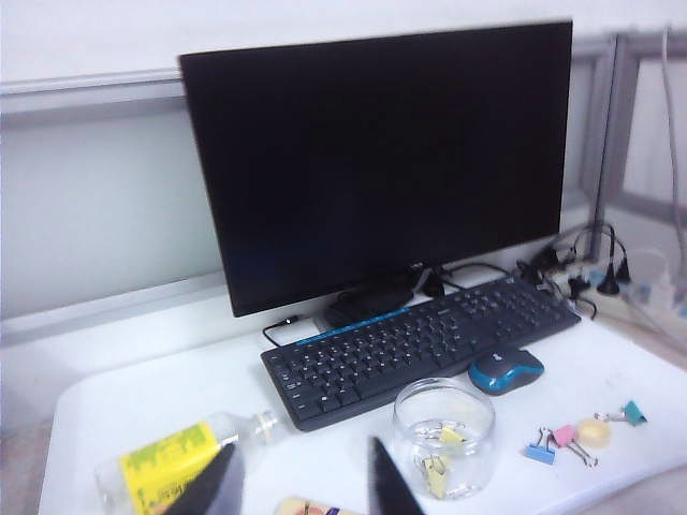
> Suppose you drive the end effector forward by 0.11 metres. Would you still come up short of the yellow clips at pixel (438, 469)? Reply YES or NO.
YES.
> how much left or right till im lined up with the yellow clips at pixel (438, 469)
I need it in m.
Right by 0.091 metres.
